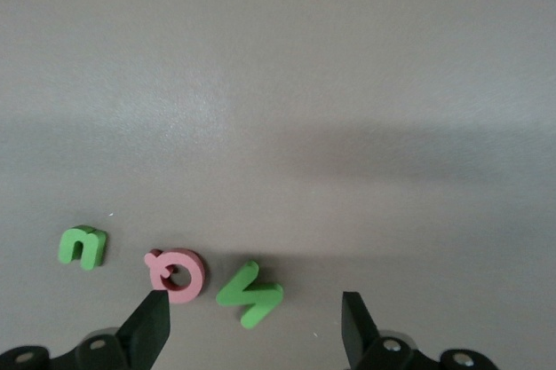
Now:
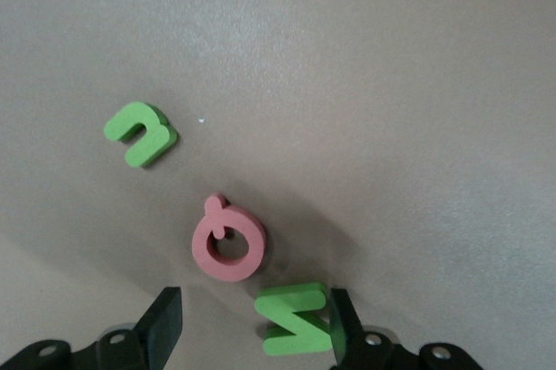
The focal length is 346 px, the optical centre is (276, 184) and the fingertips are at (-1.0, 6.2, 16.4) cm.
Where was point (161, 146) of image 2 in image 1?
[97, 246]
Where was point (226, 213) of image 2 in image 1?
[160, 258]
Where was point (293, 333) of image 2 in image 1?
[252, 303]
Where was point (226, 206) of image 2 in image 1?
[160, 254]
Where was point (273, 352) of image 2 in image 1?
[251, 325]
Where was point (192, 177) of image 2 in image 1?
[131, 251]
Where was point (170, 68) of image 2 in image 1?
[73, 197]
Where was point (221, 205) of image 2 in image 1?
[154, 255]
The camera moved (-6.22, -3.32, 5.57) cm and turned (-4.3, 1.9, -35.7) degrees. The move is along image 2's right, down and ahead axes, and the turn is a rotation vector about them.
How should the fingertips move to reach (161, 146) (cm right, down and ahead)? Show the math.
In image 1: (97, 246)
Lens distortion: small
With the camera's turn undone = (97, 246) rotated by (4.3, -1.9, 35.7) degrees = (88, 101)
Shift in x = 88 - 161 = -73 px
Pixels from centre = 88 - 276 = -188 px
Depth = (focal length * move right - pixels from centre * move ahead) / shift = (346 * (-6.22) - (-188) * 5.57) / (-73) = (-2152.12 - (-1047.16)) / (-73) = -1104.96 / (-73) = 15.1 cm
Right of the camera = (x - centre x) * depth / focal length = (161 - 276) * 15.1 / 346 = -5.0 cm
Down from the camera = (y - centre y) * depth / focal length = (146 - 184) * 15.1 / 346 = -1.7 cm
From the fingertips = (right, down, depth) - fingertips = (-5.0, -1.7, 15.1) - (-1.0, 6.2, 16.4) = (-4.0, -7.9, -1.3) cm
Is that point where the fingertips would close? no
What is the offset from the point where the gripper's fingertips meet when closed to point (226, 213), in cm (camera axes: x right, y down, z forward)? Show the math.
In image 1: (160, 258)
Lens distortion: small
With the camera's turn undone = (160, 258) rotated by (4.3, -1.9, 35.7) degrees = (135, 148)
Shift in x = 135 - 226 = -91 px
Pixels from centre = 135 - 276 = -141 px
Depth = (focal length * move right - pixels from centre * move ahead) / shift = (346 * (-6.22) - (-141) * 5.57) / (-91) = (-2152.12 - (-785.37)) / (-91) = -1366.75 / (-91) = 15.0 cm
Right of the camera = (x - centre x) * depth / focal length = (226 - 276) * 15.0 / 346 = -2.2 cm
Down from the camera = (y - centre y) * depth / focal length = (213 - 184) * 15.0 / 346 = 1.3 cm
From the fingertips = (right, down, depth) - fingertips = (-2.2, 1.3, 15.0) - (-1.0, 6.2, 16.4) = (-1.2, -4.9, -1.4) cm
Is that point where the fingertips would close? no
